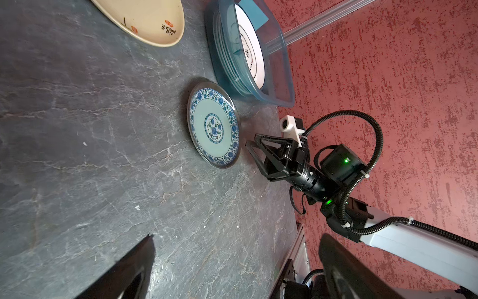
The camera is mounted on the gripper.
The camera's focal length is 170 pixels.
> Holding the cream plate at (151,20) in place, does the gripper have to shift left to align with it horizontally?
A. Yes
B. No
A
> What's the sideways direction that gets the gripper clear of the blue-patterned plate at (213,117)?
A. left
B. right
B
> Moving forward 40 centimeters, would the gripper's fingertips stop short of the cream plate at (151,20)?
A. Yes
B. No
B
